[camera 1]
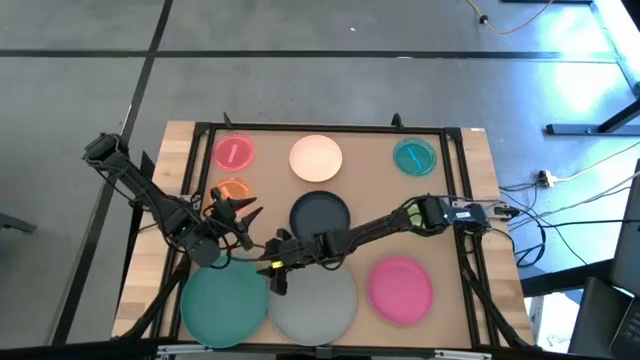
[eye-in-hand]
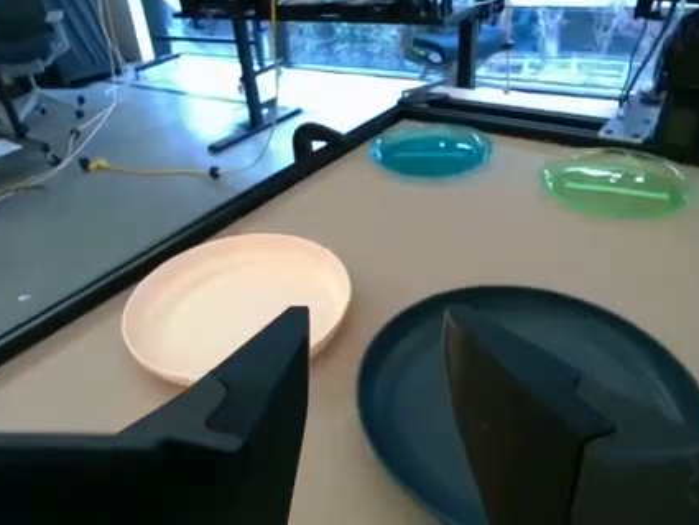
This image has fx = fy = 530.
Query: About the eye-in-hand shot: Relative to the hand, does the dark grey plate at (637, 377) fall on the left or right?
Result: right
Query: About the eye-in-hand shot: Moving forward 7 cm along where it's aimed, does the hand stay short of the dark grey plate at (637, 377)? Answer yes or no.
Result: yes
